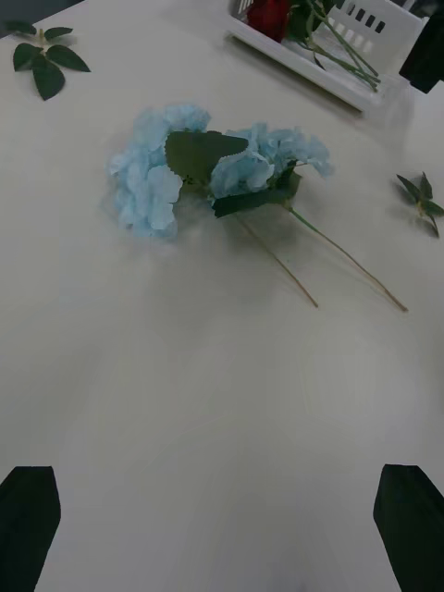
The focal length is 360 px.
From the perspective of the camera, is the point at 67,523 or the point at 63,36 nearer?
the point at 67,523

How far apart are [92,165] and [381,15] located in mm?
739

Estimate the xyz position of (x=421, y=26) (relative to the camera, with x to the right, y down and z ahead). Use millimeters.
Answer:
(412, -553, 734)

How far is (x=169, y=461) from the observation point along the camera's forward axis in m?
0.299

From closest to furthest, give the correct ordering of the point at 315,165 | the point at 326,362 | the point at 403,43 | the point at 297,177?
the point at 326,362 → the point at 315,165 → the point at 297,177 → the point at 403,43

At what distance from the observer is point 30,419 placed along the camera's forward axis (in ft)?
0.926

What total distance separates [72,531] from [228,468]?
0.126 m

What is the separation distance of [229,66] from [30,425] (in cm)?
64.4

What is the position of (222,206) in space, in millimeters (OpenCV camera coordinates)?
(3, -105, 423)

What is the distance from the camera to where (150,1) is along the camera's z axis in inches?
26.08

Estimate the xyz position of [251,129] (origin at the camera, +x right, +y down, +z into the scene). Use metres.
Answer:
(0.038, -0.202, 0.438)

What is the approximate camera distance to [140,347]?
0.338m

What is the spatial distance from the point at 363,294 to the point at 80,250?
34.0cm

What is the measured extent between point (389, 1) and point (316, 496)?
934 mm

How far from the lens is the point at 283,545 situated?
29.4 centimetres

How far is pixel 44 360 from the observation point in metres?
0.307

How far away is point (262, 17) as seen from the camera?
2.187 ft

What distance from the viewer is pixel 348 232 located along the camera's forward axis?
1.684 feet

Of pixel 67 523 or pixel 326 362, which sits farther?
pixel 326 362

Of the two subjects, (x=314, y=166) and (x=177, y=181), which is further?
(x=314, y=166)

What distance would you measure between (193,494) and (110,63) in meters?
0.581

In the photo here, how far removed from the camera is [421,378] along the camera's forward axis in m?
0.426

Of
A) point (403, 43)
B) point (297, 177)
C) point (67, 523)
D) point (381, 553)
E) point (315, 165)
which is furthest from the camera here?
point (403, 43)
